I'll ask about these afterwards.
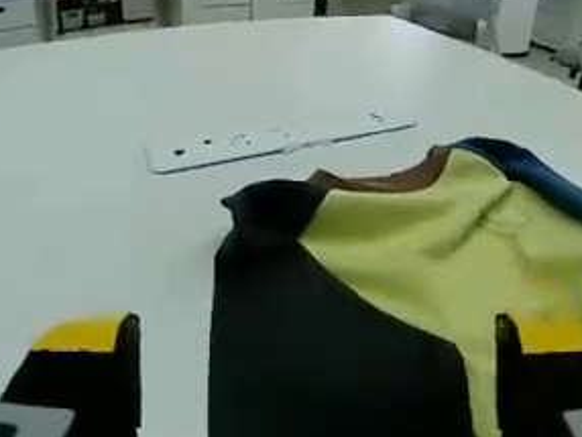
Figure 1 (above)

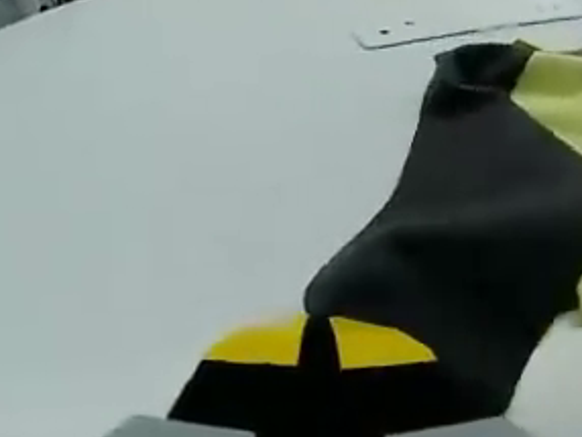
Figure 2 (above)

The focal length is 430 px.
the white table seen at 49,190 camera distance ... 29.3 cm
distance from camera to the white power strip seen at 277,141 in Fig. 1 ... 42.2 cm
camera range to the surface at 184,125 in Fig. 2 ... 32.6 cm
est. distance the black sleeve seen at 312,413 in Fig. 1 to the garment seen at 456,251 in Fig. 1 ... 16.6 cm
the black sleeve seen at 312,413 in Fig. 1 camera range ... 18.0 cm
